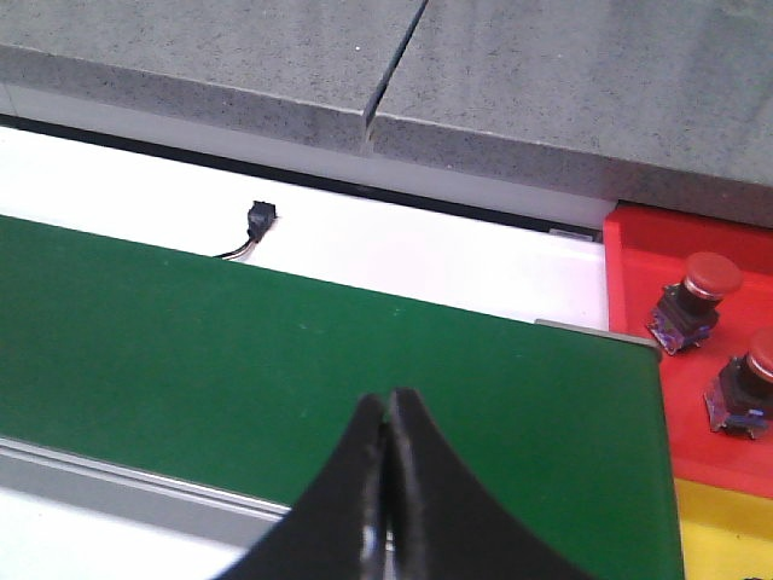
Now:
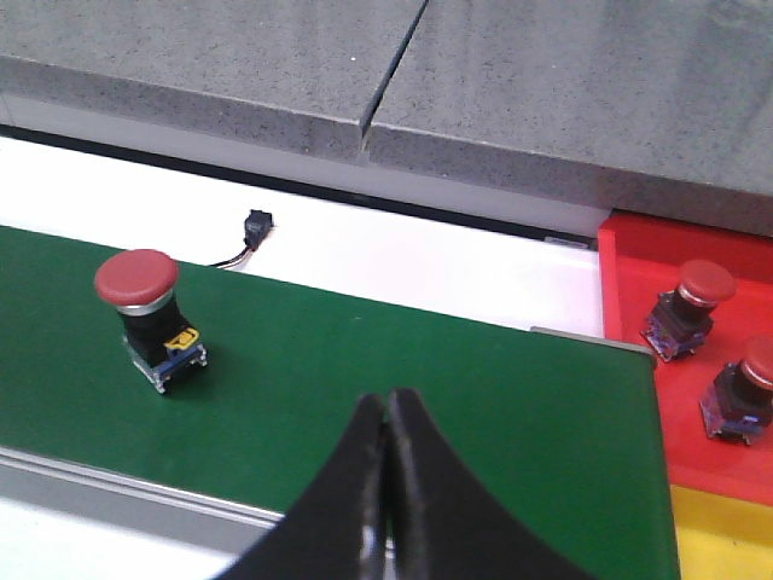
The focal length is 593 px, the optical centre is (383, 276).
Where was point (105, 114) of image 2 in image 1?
[108, 104]
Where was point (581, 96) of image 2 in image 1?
[587, 86]
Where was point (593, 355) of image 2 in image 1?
[597, 348]
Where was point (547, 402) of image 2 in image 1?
[550, 396]
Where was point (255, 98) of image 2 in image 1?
[258, 88]
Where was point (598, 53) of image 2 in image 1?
[605, 43]
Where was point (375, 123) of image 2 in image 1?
[379, 114]
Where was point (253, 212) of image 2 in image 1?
[256, 203]
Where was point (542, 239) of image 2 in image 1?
[547, 231]
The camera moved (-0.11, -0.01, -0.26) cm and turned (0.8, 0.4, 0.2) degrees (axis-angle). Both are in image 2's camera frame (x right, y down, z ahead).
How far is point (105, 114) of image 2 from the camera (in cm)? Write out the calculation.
Same point in image 1: (108, 104)
Lens distortion: small
With the camera's turn undone = (108, 104) rotated by (-0.8, -0.4, -0.2) degrees = (103, 113)
Parallax in x = 103 - 105 = -2 px, too small to triangulate
Depth ≈ 54.9 cm
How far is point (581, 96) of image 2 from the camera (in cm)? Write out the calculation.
Same point in image 1: (587, 86)
Lens distortion: small
With the camera's turn undone = (587, 86) rotated by (-0.8, -0.4, -0.2) degrees = (581, 95)
Parallax in y = 95 - 96 = -1 px, too small to triangulate
Depth ≈ 54.9 cm
